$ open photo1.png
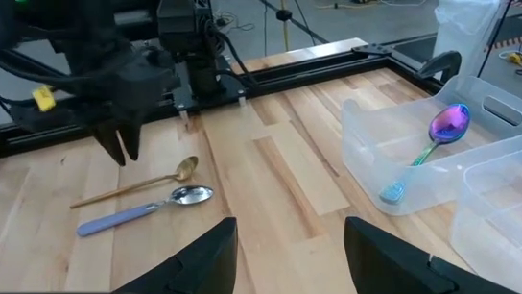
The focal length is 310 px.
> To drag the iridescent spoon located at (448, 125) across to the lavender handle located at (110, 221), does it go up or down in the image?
down
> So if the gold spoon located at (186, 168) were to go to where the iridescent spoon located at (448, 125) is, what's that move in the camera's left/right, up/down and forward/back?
0.342 m to the right / 0.054 m up / 0.023 m back
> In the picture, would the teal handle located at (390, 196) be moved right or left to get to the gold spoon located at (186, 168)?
left
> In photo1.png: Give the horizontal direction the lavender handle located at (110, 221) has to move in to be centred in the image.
right
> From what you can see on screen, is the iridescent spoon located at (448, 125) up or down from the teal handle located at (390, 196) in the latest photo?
up
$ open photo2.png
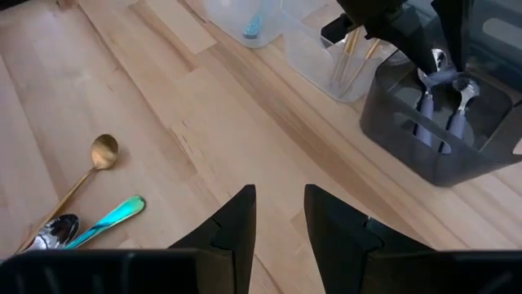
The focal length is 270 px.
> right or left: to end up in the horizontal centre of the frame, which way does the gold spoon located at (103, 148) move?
right
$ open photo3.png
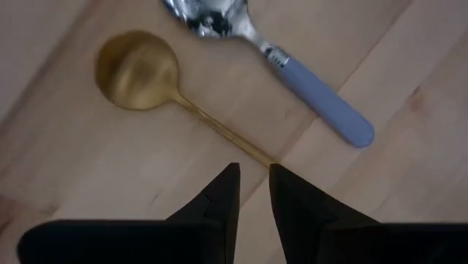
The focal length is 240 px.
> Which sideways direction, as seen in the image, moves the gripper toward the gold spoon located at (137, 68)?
left
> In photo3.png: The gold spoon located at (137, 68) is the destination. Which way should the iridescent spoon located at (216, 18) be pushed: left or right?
left
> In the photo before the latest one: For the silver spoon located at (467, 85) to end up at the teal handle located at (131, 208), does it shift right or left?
left
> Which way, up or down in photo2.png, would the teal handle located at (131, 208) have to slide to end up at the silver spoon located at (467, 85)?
up
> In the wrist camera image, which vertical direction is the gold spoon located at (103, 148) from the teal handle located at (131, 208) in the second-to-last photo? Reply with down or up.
up
